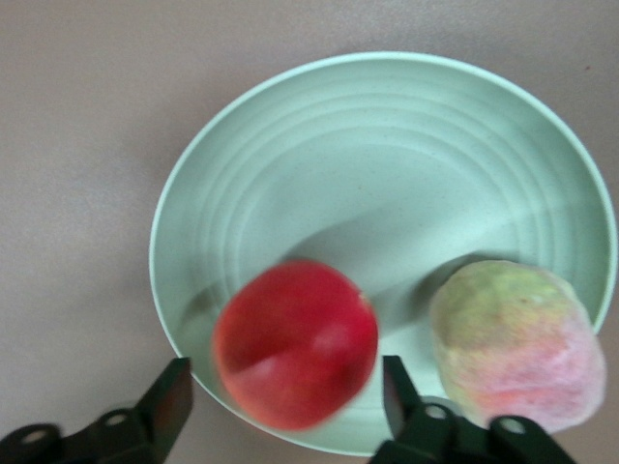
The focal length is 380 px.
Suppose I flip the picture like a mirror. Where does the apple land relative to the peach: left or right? Right
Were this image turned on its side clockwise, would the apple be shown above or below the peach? Above
